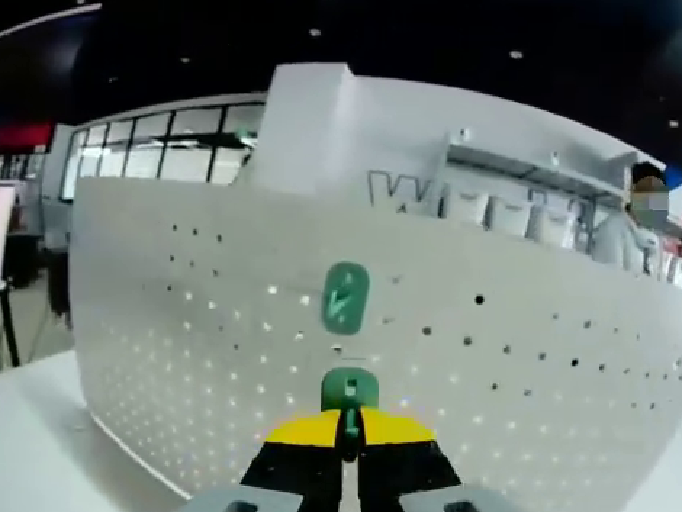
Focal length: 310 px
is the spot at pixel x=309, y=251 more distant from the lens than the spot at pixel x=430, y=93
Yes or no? no
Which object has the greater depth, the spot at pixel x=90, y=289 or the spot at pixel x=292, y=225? spot at pixel x=90, y=289
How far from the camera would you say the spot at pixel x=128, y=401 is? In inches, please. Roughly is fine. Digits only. 11
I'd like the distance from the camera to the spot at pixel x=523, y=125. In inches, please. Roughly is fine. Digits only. 87
